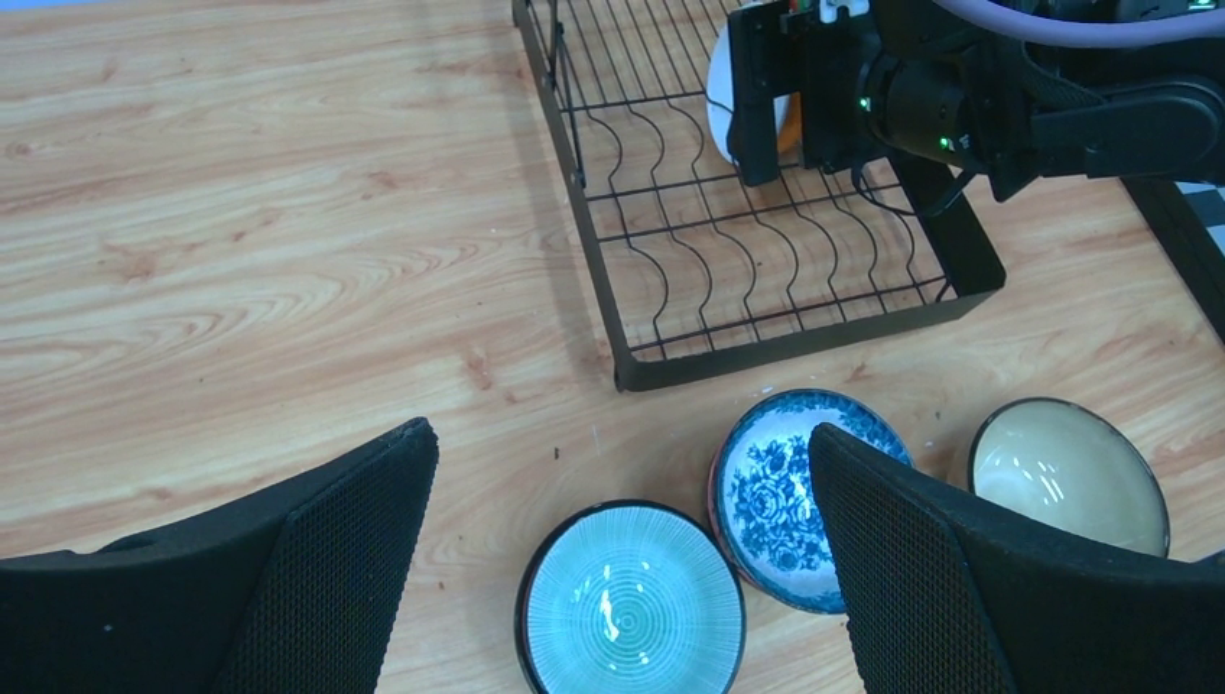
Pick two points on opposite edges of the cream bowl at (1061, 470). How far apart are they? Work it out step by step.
Actual size ≈ 12.0 cm
Edge pixels: (976, 434), (1163, 500)
Apparent size = √((1163 − 976)² + (500 − 434)²) = 198 px
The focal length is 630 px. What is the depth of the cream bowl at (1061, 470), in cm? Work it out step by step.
Distance from the camera = focal length × actual size ÷ apparent size = 630 × 12.0 ÷ 198 = 38.2 cm
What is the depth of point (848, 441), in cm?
12.8
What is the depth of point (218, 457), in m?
0.400
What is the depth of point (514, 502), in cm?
41.0
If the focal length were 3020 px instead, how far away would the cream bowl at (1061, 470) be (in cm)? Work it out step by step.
Distance from the camera = focal length × actual size ÷ apparent size = 3020 × 12.0 ÷ 198 = 183.0 cm
